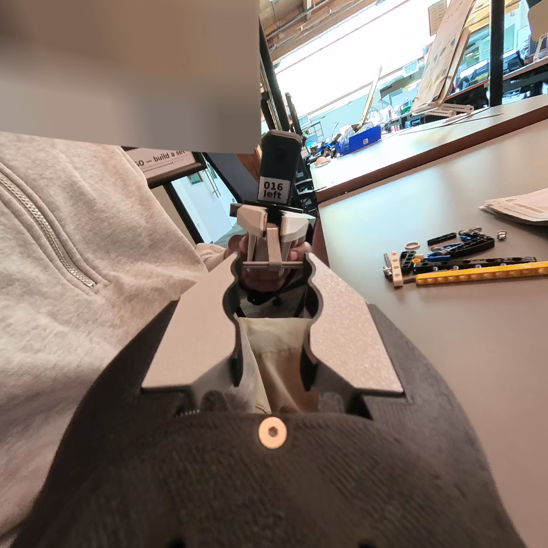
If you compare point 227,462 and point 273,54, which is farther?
point 273,54

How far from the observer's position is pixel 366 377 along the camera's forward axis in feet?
0.211

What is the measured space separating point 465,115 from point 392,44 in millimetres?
5184

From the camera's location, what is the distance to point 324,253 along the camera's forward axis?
15.30 inches

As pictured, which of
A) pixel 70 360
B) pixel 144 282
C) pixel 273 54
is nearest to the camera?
pixel 70 360

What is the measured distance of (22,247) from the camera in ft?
0.462

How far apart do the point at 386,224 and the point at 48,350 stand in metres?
0.419

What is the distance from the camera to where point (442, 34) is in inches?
39.05

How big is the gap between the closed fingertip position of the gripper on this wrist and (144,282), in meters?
0.130

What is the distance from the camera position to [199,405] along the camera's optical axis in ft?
0.220

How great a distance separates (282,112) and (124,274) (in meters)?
0.694

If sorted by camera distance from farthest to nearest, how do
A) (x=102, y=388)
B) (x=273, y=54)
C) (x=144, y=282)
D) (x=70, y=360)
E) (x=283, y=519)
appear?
(x=273, y=54) → (x=144, y=282) → (x=70, y=360) → (x=102, y=388) → (x=283, y=519)

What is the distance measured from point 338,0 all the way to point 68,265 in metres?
6.925

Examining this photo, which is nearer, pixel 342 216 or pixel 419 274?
pixel 419 274

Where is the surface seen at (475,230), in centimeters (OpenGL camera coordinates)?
(22.4, 4.8, -25.5)

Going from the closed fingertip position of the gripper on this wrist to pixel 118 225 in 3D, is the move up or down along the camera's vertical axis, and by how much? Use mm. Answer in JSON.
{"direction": "up", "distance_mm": 30}

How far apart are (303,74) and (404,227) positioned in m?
6.119

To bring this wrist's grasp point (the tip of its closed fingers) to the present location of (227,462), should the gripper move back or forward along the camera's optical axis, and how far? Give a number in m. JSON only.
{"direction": "back", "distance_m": 0.107}

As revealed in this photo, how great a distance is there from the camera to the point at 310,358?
0.072 meters

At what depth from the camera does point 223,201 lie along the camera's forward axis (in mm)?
4811

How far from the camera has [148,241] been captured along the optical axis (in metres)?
0.233

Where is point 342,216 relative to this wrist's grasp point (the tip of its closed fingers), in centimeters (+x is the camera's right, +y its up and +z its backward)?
(15.1, 11.3, -35.7)

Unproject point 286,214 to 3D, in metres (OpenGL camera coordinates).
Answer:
(0.011, 0.052, -0.202)

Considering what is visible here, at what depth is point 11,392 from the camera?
0.361ft

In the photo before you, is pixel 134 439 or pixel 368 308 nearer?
pixel 134 439

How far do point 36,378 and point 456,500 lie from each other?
0.565 feet

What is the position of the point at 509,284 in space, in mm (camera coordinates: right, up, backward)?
(187, -8, -183)
